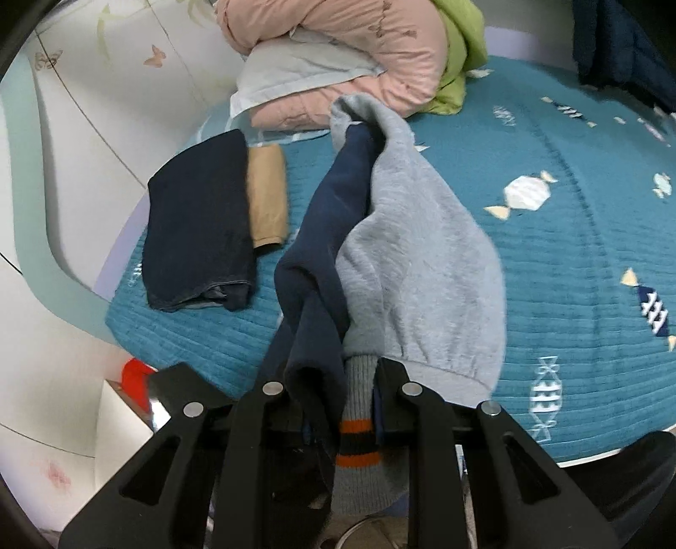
how far away is pixel <298, 408> from the camera in this shot
A) 0.035 meters B) 0.050 meters C) 0.072 meters
C
I need to know which is nearer the camera, pixel <235, 120> or pixel <284, 439>.
A) pixel <235, 120> B) pixel <284, 439>
B
Which has more distance from the camera: pixel <118, 292> or pixel <186, 340>?
A) pixel <186, 340> B) pixel <118, 292>
B
How far from the camera would you say pixel <233, 152> is?
A) 0.619 meters B) 0.385 meters
B
If I'm looking through this camera, how far away is pixel <248, 318>?
A) 0.711 meters B) 1.457 meters C) 2.986 meters D) 0.347 meters
D
If you measured straight from pixel <235, 120> to pixel <248, 318> with a ruler, what would you get?
A) 0.577 meters B) 0.123 meters C) 0.267 meters
A
